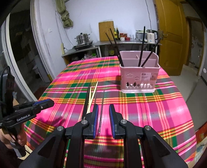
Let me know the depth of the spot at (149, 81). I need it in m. Close to 0.260 metres.
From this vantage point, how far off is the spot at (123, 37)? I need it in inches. It's about 51.8 inches away.
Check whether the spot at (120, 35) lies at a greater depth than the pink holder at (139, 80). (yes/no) yes
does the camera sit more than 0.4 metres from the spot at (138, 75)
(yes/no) no
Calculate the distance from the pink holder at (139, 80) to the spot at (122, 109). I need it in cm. Around 12.0 centimetres, point to point.
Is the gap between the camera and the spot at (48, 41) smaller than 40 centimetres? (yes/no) no
